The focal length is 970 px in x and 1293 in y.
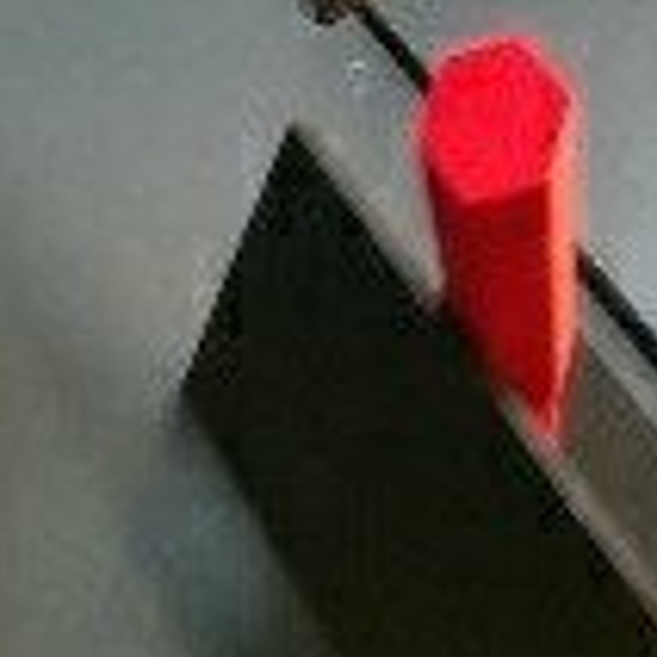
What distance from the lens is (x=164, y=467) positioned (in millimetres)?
182

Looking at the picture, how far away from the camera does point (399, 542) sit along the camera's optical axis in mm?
163

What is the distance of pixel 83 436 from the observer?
6.98 inches

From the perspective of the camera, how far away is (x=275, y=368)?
0.183 metres

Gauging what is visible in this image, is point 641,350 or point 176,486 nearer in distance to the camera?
point 176,486

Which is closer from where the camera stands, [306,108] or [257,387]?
[257,387]

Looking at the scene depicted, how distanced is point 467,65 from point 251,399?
70mm

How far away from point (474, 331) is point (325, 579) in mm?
45

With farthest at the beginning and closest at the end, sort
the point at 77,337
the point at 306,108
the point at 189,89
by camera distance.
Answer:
the point at 306,108, the point at 189,89, the point at 77,337

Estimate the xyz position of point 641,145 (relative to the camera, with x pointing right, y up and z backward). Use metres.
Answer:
(0.137, 0.060, -0.412)

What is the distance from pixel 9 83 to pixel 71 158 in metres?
0.023

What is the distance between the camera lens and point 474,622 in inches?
6.01

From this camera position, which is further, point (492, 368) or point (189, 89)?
point (189, 89)

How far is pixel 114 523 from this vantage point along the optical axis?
167mm

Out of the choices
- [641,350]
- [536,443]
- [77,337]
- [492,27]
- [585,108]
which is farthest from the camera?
[492,27]

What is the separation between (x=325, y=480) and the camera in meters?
0.174

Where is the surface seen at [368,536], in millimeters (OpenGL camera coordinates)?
(7, -27, -168)

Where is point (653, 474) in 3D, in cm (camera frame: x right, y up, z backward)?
(7.3, -2.5, -21.1)

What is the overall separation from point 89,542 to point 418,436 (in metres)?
0.054

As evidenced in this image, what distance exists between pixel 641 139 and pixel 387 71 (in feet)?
0.382

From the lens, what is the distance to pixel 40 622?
0.479 feet

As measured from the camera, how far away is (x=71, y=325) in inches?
7.74

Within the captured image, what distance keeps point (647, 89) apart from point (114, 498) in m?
0.327
